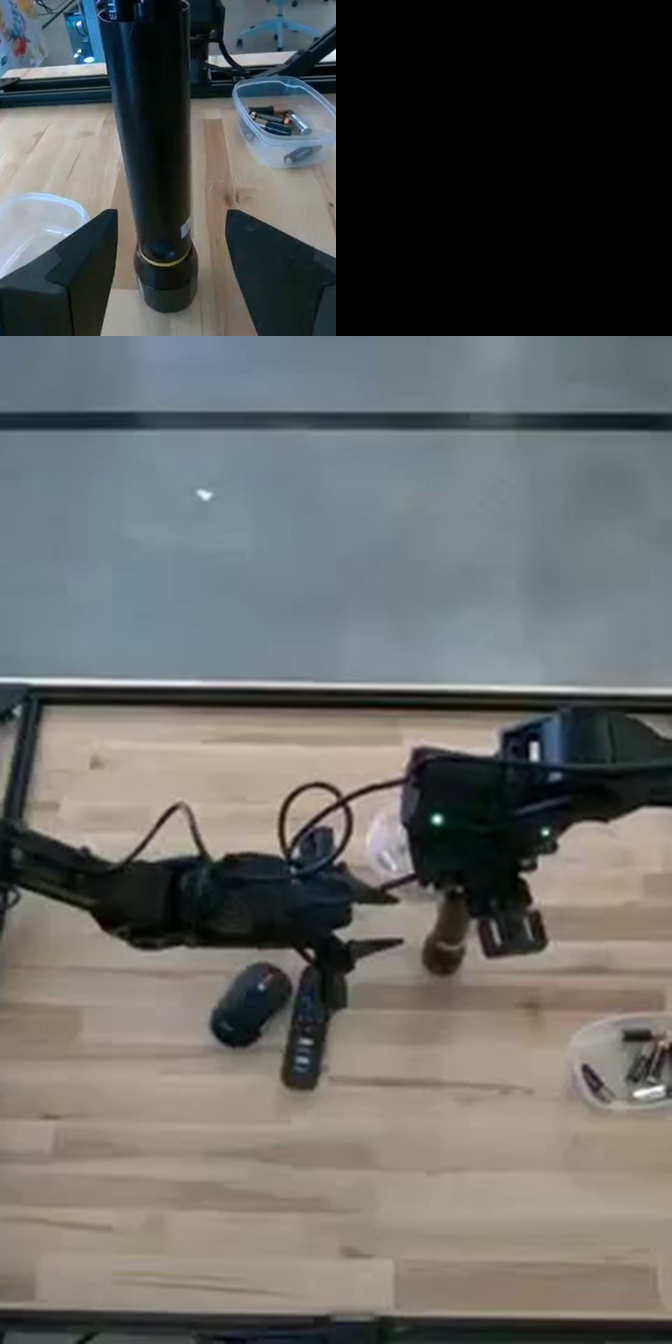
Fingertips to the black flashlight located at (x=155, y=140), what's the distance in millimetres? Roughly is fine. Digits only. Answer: 52
